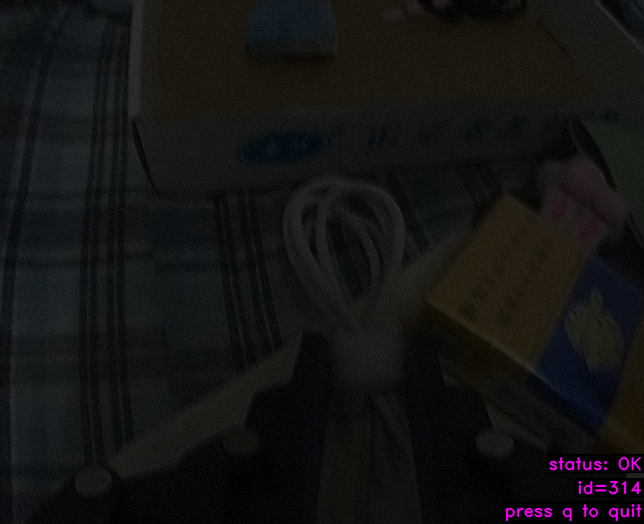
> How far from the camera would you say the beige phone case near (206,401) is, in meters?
0.127
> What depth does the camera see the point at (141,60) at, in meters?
0.150
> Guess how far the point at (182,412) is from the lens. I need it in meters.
0.125
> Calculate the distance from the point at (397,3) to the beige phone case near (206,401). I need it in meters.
0.236
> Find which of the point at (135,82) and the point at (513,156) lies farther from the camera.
point at (513,156)
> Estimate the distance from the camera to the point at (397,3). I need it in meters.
0.254
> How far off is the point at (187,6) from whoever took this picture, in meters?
0.233
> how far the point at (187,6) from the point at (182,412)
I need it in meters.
0.209
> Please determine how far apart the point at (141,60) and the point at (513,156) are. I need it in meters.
0.154
